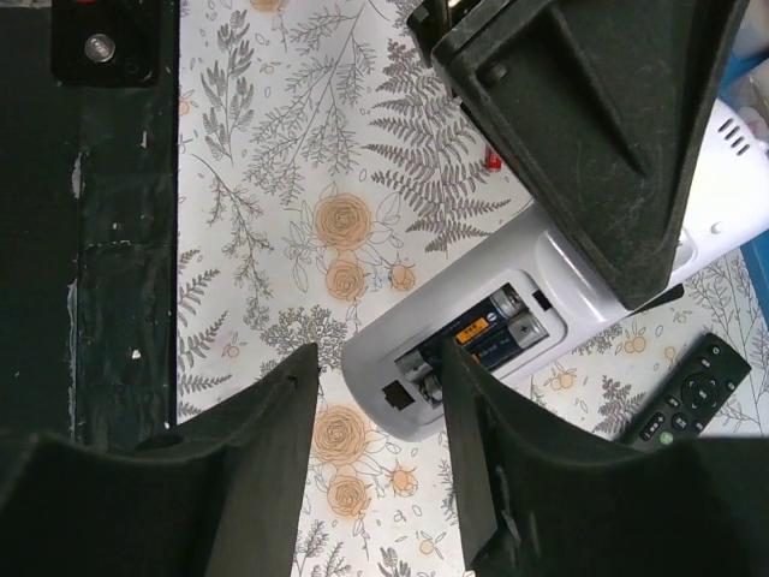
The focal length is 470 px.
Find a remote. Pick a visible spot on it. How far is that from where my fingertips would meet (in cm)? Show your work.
Where the fingertips would meet: at (380, 354), depth ≈ 14.9 cm
Remote: at (692, 393), depth ≈ 32.1 cm
Forward = object depth - fingertip depth = 32.1 - 14.9 = 17.2 cm
Right of the fingertips ≈ 21.3 cm
Down from the fingertips ≈ 4.9 cm
Straight-line distance = √(forward² + right² + down²) = √(17.2² + 21.3² + 4.9²) = 27.8 cm
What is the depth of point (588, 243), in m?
0.123
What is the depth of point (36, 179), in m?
0.322
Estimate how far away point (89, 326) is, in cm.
31.8
